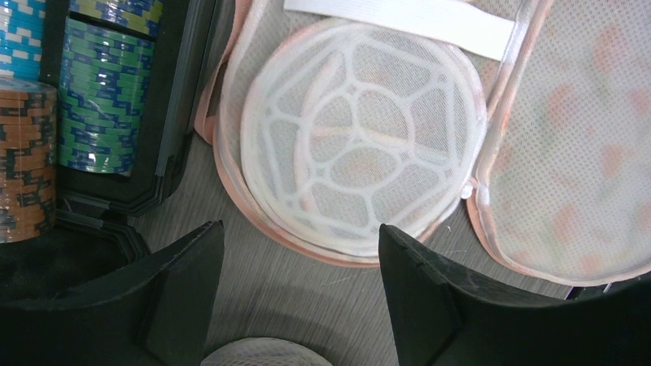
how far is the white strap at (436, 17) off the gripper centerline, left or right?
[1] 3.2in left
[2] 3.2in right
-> [2]
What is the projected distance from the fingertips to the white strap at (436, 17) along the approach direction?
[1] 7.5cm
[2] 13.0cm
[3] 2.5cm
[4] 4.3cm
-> [2]
